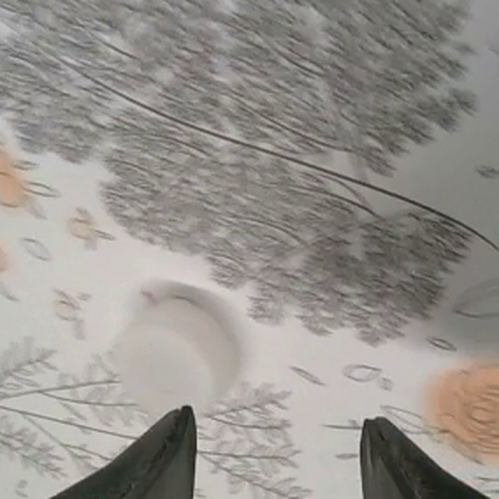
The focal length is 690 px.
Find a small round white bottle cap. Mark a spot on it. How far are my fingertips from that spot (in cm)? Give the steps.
Where the fingertips would meet: at (276, 427), depth ≈ 14.9 cm
Small round white bottle cap: at (173, 357), depth ≈ 19.5 cm
Ahead = object depth − fingertip depth = 19.5 − 14.9 = 4.6 cm
Right of the fingertips ≈ -3.0 cm
Down from the fingertips ≈ -1.4 cm
Straight-line distance = √(ahead² + right² + down²) = √(4.6² + (-3.0)² + (-1.4)²) = 5.7 cm
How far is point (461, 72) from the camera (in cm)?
13.3
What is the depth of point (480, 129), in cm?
13.7
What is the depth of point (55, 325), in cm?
20.6
